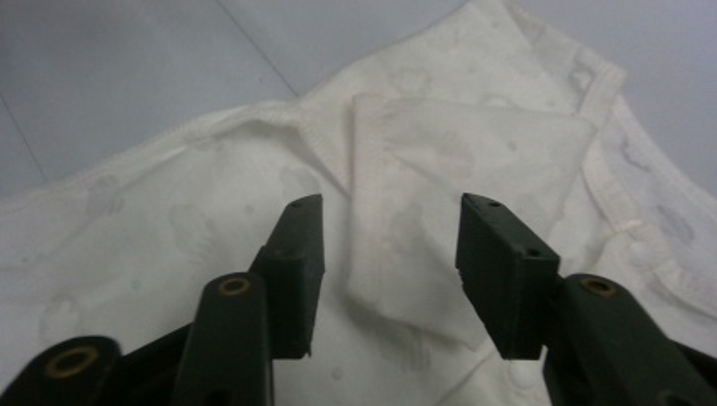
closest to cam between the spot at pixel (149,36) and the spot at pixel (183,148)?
The spot at pixel (183,148).

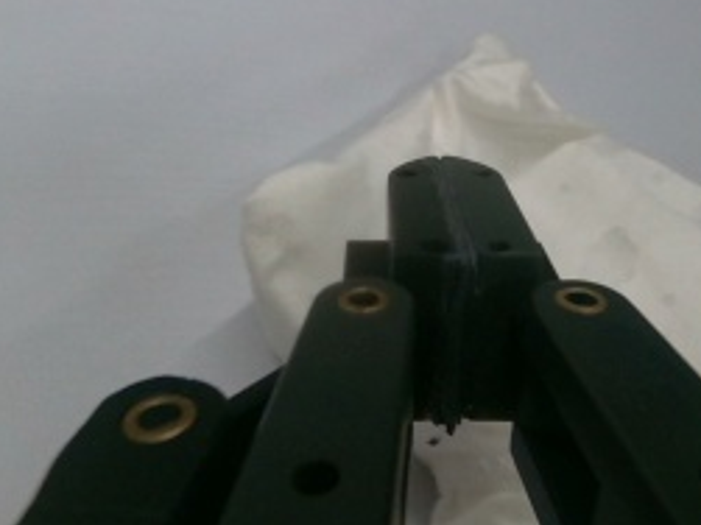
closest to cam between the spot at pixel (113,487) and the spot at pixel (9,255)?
The spot at pixel (113,487).

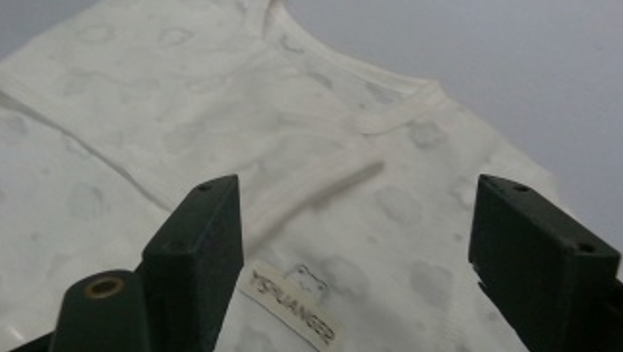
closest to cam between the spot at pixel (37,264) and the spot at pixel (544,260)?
The spot at pixel (544,260).

